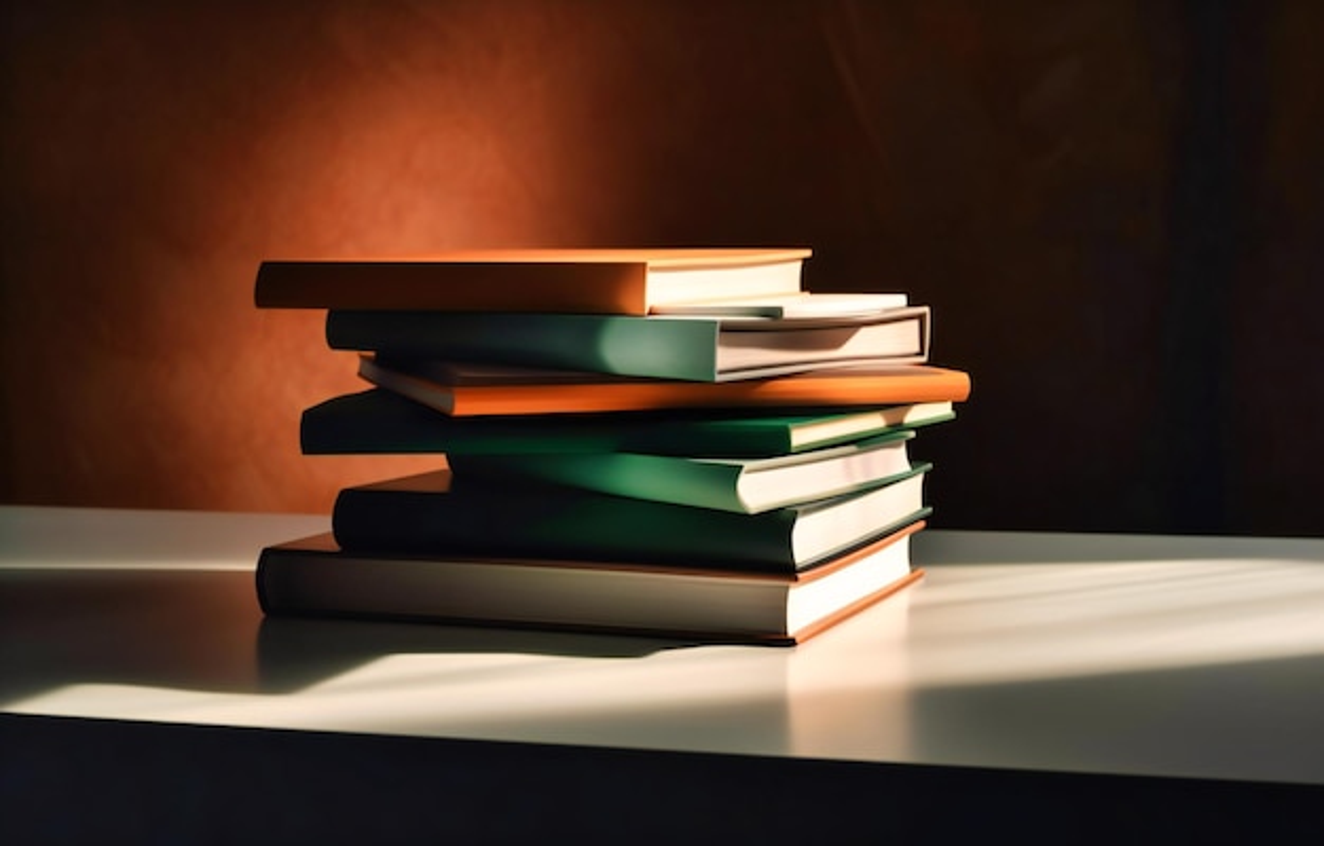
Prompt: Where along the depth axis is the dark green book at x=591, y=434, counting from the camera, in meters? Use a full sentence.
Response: From the lens, the dark green book at x=591, y=434 is about 1.179 m away.

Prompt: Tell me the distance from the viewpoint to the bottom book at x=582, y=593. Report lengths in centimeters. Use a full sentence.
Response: The z-distance from the camera to the bottom book at x=582, y=593 is 117.6 cm.

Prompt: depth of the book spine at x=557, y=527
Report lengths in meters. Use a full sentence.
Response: The range from the camera to the book spine at x=557, y=527 is 1.186 m.

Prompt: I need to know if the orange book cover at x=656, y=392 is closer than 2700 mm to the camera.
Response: yep

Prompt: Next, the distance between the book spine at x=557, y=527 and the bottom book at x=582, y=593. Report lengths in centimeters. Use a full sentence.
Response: Going straight from the book spine at x=557, y=527 to the bottom book at x=582, y=593 covers 3.1 cm.

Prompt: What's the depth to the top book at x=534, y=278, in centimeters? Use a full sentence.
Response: From the lens, the top book at x=534, y=278 is about 116.8 cm away.

